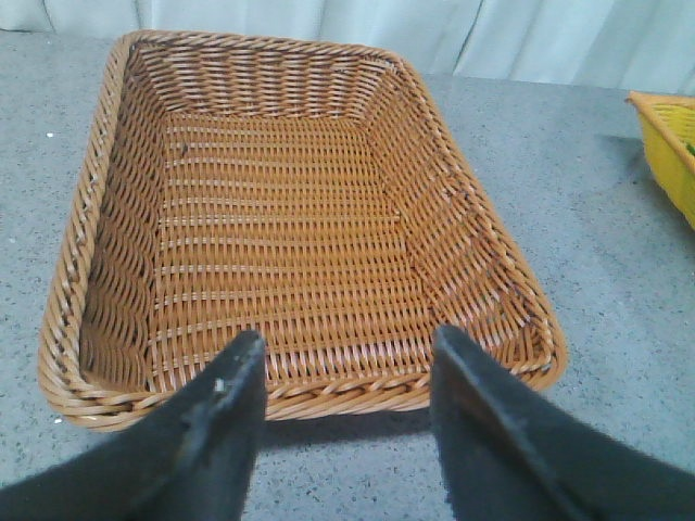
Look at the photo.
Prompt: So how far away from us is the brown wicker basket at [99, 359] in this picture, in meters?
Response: Depth: 0.234m.

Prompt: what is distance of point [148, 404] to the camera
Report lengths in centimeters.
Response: 20.5cm, roughly.

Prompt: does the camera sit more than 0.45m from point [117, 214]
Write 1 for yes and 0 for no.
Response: 0

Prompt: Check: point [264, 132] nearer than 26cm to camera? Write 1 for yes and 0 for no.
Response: 0

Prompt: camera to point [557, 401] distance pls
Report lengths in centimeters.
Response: About 32.5cm.

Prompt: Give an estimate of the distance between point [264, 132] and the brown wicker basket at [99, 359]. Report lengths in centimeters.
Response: My estimate is 25.4cm.

